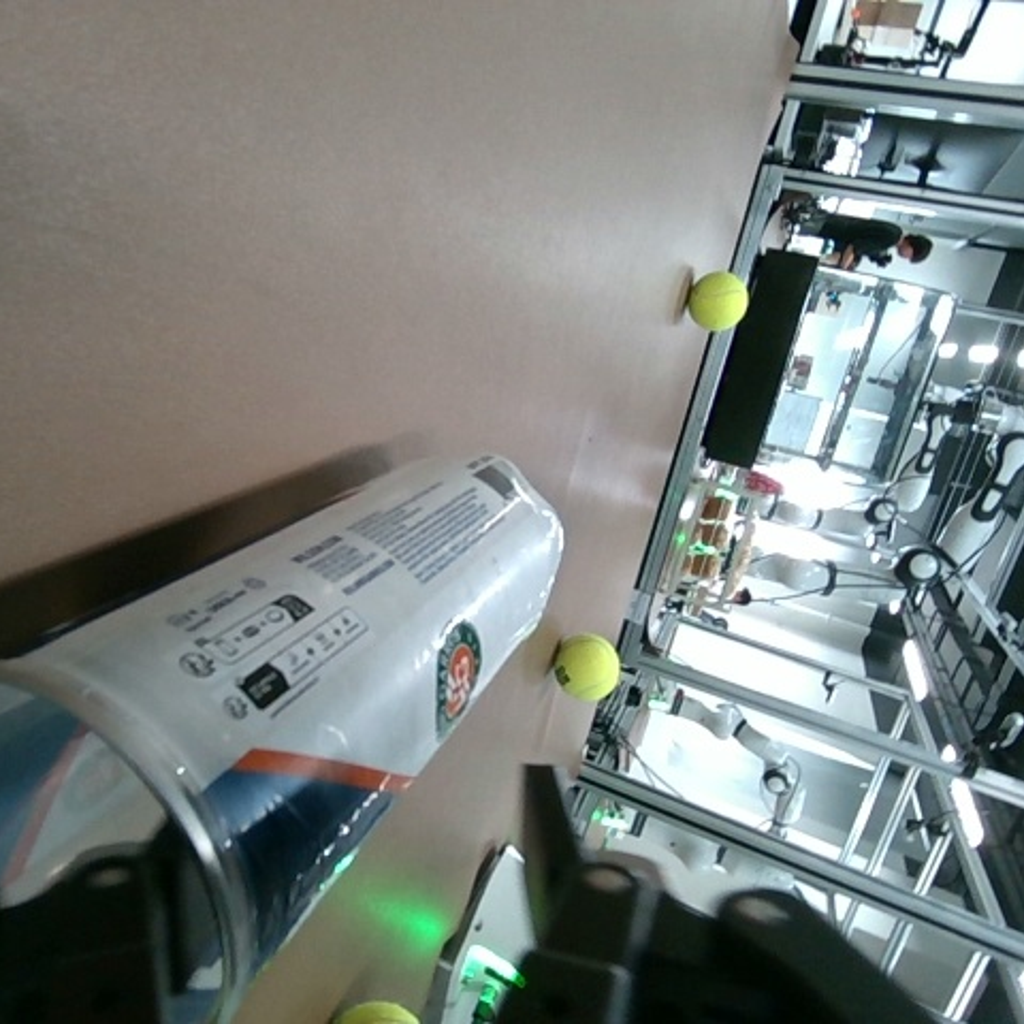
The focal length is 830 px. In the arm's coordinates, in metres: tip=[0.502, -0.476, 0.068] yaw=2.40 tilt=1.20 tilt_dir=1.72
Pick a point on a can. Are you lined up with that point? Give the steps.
Can: at (259, 705)
Where the gripper would land, going straight down: (363, 825)
Gap right in the image ≈ -0.005 m
Gap up in the image ≈ 0.038 m
Image right, in the arm's axes = (cos(yaw), sin(yaw)) = (cos(2.40), sin(2.40)) = (-0.737, 0.675)
Image up, in the arm's axes = (-sin(yaw), cos(yaw)) = (-0.675, -0.737)
Move = gap right × image right + gap up × image up = -0.005 × (-0.737, 0.675) + 0.038 × (-0.675, -0.737) = (-0.022, -0.031) m
Target = tip + move = (0.502, -0.476) + (-0.022, -0.031) = (0.480, -0.507) m
Distance to move = √((-0.022)² + (-0.031)²) = 0.038 m
Lined up (within 0.02 m)? 0.038 ≥ 0.02, so no
